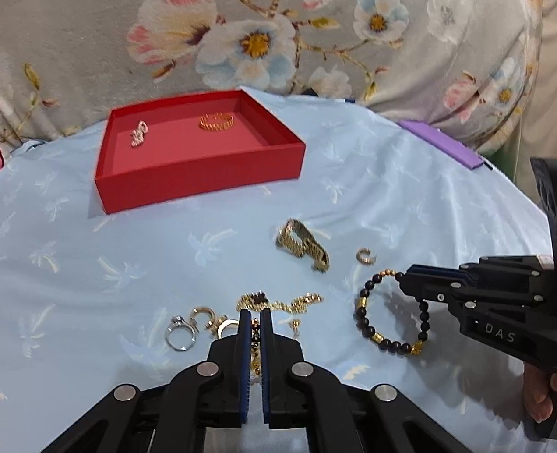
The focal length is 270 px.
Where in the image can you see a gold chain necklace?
(255, 343)

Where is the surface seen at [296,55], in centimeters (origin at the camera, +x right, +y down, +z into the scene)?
(5.0, -39.2, 52.8)

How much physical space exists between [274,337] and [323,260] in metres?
0.14

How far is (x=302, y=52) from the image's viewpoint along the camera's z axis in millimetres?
525

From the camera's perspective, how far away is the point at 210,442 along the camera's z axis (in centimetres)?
10.8

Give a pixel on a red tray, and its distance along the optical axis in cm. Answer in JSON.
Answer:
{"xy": [202, 183], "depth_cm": 28.4}

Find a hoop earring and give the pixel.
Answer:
(365, 256)

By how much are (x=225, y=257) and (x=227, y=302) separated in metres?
0.05

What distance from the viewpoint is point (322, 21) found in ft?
1.53

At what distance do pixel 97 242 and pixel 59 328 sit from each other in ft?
0.32

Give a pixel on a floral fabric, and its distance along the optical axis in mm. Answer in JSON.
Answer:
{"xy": [255, 28], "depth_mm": 445}

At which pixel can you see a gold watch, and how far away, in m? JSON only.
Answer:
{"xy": [303, 245], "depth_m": 0.232}

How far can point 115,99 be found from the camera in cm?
44.8

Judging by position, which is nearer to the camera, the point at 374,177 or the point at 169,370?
the point at 169,370

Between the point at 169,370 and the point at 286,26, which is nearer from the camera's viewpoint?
the point at 169,370

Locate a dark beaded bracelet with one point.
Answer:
[369,317]

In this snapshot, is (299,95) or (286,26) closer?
(286,26)

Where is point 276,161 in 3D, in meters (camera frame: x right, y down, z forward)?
(-0.002, -0.076, 0.307)

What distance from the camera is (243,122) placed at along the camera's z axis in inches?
17.70

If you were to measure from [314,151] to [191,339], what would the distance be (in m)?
0.34

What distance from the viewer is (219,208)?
0.28 meters

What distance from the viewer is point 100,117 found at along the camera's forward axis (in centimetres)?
45.6

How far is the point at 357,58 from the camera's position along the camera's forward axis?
1.839 ft
